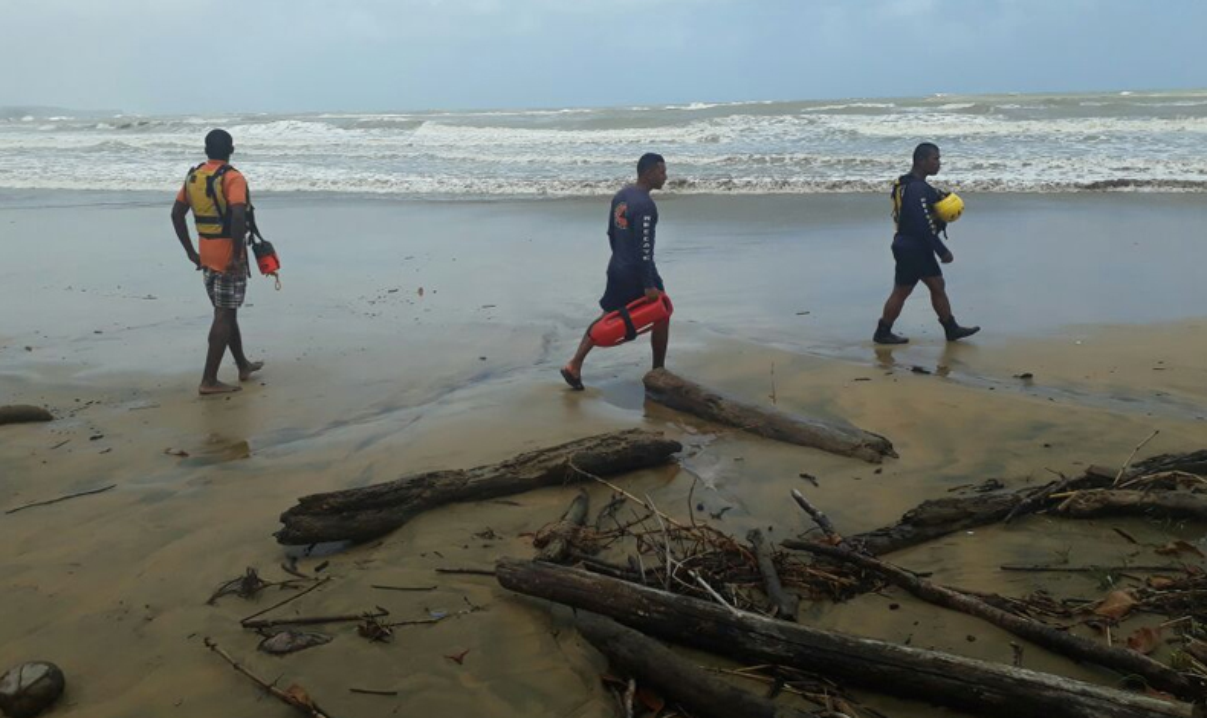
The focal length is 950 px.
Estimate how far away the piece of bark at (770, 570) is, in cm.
342.0
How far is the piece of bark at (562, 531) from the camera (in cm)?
402.0
